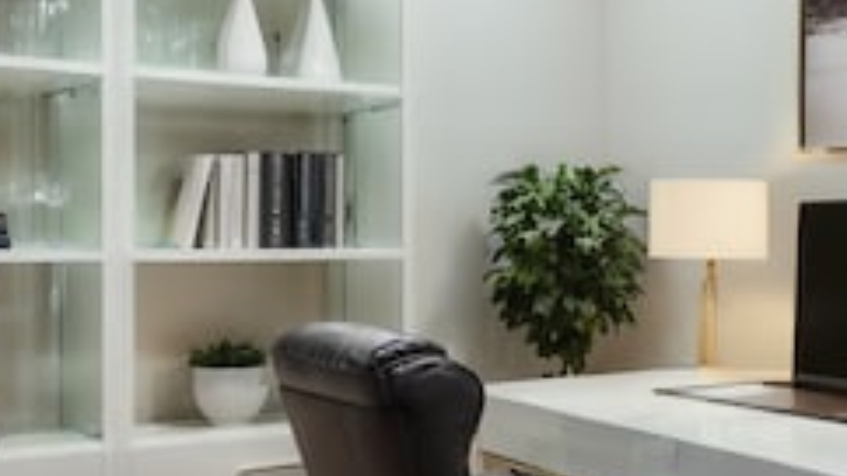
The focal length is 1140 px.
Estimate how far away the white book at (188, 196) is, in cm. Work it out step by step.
Endpoints: (200, 153), (179, 249)
Physical size ~ 27.0 cm
Size in pixels = sqrt((200 - 179)**2 + (249 - 153)**2) = 98 px
Depth = focal length * physical size / size in pixels = 1140 * 27.0 / 98 = 314.1 cm
